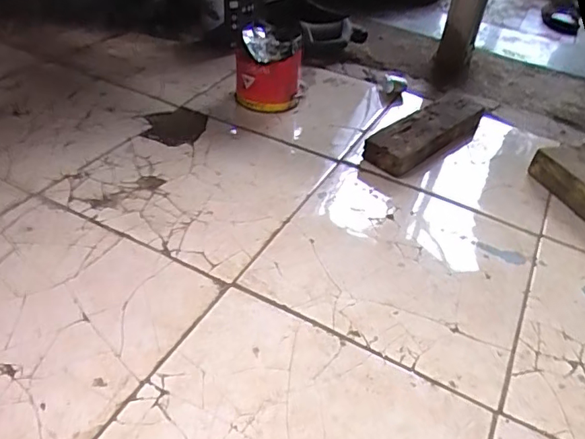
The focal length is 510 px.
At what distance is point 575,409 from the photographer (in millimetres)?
660

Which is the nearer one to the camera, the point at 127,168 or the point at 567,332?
the point at 567,332

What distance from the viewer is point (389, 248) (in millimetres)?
851

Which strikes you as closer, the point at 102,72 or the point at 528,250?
the point at 528,250

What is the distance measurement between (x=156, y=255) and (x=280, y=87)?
0.50 metres

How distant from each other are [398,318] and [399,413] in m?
0.14

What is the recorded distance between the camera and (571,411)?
65.8 cm

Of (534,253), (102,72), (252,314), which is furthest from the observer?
(102,72)

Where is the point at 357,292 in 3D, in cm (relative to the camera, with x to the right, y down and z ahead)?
(9.8, 11.1, 77.6)

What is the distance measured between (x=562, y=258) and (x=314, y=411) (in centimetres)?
52.7

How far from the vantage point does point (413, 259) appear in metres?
0.84

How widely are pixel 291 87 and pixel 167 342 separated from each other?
663mm

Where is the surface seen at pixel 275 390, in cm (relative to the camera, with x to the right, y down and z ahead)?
(-2.1, 21.4, 64.2)

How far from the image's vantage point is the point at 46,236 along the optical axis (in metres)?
0.80

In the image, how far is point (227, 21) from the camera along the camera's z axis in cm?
122.1

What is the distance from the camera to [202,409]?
0.61 metres

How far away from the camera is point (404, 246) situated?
0.86 metres

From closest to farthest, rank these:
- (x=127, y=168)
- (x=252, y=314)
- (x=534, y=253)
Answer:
(x=252, y=314)
(x=534, y=253)
(x=127, y=168)

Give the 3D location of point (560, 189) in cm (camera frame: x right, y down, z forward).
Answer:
(51.5, -5.8, 98.3)

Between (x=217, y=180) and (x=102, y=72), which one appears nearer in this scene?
(x=217, y=180)

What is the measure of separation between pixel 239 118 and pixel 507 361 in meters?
0.72

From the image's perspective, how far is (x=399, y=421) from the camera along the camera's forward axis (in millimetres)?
628

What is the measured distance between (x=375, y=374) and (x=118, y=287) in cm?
38.5
